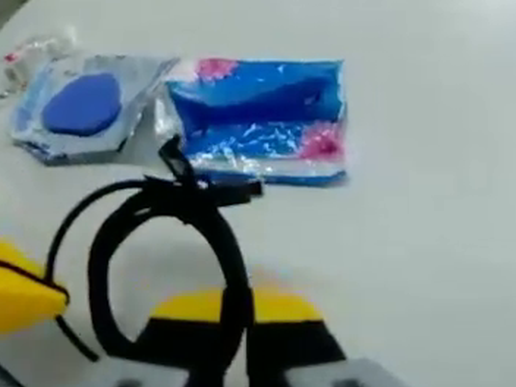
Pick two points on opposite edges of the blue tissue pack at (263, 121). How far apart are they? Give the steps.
Real size ≈ 13.5 cm
Opposite edges: (155, 120), (343, 123)
Size in pixels = √((343 - 155)² + (123 - 120)²) = 188 px
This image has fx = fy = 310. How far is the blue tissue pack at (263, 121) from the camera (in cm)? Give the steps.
Distance = focal length · real size / size in pixels = 310 · 13.5 / 188 = 22.3 cm
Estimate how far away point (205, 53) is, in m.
0.29
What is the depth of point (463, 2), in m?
0.26
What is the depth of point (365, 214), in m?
0.17
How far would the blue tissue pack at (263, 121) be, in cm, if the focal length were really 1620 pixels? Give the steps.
Distance = focal length · real size / size in pixels = 1620 · 13.5 / 188 = 116.3 cm
